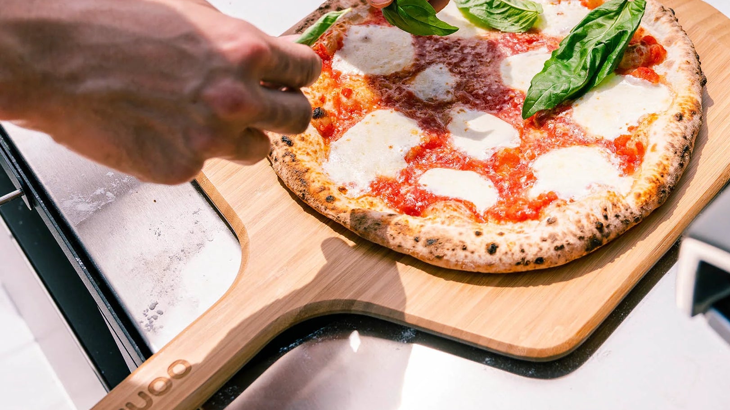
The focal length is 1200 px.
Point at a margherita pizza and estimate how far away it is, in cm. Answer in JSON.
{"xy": [474, 132], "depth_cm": 84.8}
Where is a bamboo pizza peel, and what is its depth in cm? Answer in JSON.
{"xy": [411, 286], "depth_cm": 76.4}
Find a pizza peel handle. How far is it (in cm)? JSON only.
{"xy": [167, 388], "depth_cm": 70.9}
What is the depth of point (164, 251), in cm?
80.7
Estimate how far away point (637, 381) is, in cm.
73.0
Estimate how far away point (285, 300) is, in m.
0.76
